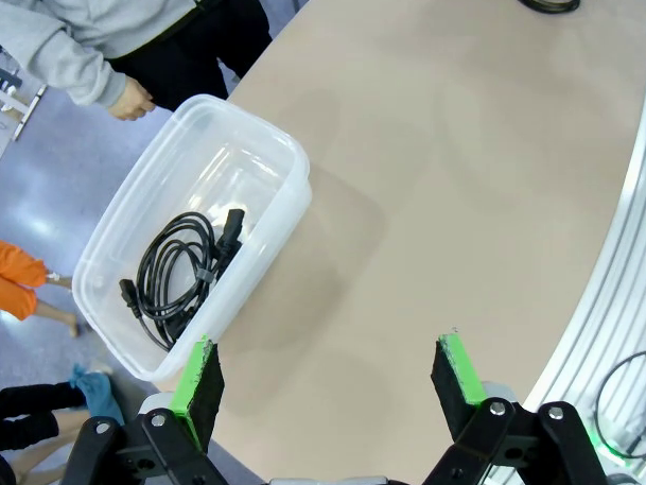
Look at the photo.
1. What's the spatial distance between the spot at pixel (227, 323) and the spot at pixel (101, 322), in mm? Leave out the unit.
172
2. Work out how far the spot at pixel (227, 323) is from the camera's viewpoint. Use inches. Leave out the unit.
19.3
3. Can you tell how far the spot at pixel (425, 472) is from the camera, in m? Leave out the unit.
0.399
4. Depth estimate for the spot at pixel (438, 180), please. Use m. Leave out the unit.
0.477
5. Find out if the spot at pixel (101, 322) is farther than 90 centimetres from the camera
Nope.
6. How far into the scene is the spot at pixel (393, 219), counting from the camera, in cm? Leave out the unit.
48.1
